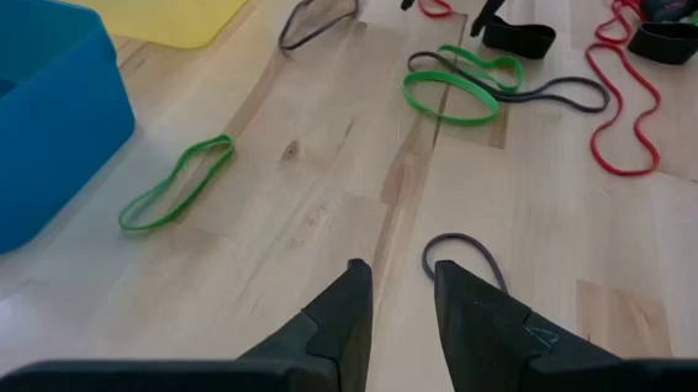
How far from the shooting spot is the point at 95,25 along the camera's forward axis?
0.703 ft

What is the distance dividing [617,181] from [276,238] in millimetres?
205

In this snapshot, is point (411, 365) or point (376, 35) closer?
point (411, 365)

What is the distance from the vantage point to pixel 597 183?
234mm

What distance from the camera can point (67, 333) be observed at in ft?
0.593

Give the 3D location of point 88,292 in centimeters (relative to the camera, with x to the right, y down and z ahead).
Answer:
(-12.3, 4.6, 19.2)

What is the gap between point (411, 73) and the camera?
0.288m

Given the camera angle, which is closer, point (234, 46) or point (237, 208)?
point (237, 208)

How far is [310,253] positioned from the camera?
205 mm

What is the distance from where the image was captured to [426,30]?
32.9 cm

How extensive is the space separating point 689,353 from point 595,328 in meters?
0.043

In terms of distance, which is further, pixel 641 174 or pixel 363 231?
pixel 641 174

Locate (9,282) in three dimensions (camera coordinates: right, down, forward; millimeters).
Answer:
(-161, 41, 195)

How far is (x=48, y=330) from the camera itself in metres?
0.182

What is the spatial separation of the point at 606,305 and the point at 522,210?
64 mm

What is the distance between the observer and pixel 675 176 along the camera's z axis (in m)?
0.238

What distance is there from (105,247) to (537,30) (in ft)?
1.069

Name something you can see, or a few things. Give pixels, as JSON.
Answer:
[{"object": "small dark band", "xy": [464, 254]}, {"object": "red band", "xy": [619, 99]}]
